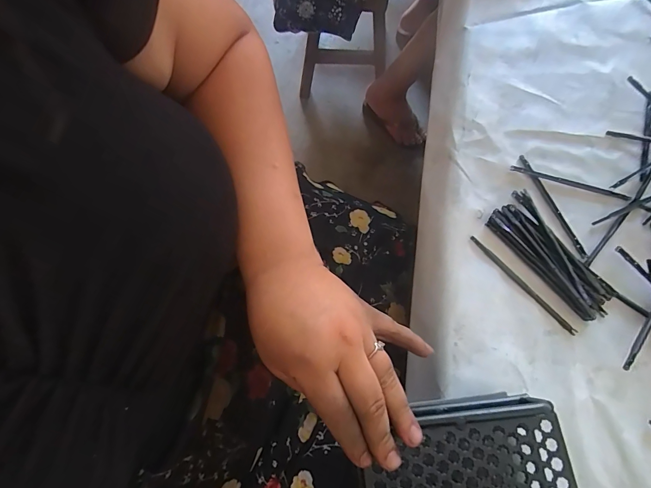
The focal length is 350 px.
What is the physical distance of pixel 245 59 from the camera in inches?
11.24

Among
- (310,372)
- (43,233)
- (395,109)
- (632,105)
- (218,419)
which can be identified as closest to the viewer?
(43,233)

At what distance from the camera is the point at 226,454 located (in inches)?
11.30

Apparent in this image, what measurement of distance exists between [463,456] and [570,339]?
0.185 m

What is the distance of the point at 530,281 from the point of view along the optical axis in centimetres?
36.8

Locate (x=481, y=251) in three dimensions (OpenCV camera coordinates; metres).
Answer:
(0.169, 0.008, 0.381)

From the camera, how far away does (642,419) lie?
321 mm

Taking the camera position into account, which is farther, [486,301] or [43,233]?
[486,301]

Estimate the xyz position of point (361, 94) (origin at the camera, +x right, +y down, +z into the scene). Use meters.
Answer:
(0.102, -0.430, 1.004)

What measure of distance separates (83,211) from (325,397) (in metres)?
0.168

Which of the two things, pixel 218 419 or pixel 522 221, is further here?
pixel 522 221

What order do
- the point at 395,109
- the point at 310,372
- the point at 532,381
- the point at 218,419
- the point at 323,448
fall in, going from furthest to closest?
1. the point at 395,109
2. the point at 323,448
3. the point at 532,381
4. the point at 218,419
5. the point at 310,372

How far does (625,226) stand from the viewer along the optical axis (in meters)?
0.387

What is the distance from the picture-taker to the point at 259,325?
0.808 feet

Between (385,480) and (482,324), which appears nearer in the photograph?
(385,480)

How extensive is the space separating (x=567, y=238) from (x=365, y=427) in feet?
1.016

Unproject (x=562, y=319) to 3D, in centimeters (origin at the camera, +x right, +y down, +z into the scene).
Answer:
(23.7, 7.6, 35.3)

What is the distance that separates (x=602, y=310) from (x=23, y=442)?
45.7cm

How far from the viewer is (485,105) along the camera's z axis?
44.0 centimetres

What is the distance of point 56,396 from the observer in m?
0.155

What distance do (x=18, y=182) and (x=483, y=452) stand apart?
31.0cm

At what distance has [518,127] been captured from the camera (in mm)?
432

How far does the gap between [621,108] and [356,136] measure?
668mm
